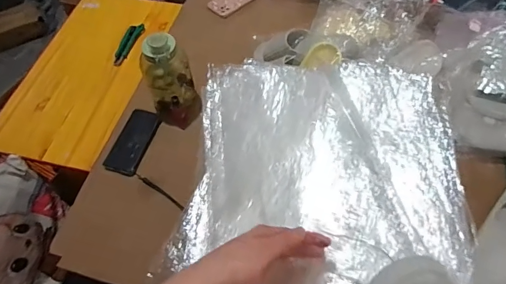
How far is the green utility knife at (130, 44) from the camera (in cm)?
111.0
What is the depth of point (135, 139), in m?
0.90
